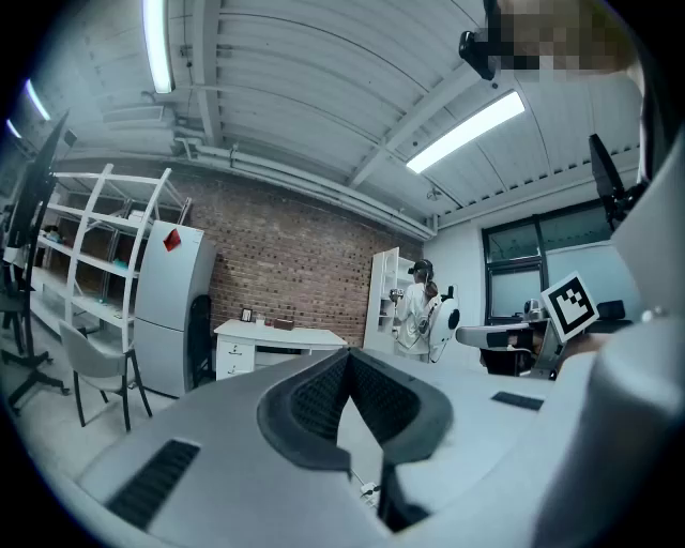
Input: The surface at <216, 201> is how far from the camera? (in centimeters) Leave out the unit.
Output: 158.6
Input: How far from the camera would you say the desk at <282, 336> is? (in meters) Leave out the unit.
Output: 1.387
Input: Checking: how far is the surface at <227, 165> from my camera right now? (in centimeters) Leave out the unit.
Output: 144.5
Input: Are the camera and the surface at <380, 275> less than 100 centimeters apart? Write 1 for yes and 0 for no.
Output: 0
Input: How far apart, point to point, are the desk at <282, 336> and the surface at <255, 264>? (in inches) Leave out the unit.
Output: 35.6
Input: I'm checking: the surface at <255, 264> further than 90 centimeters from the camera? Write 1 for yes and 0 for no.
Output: 1
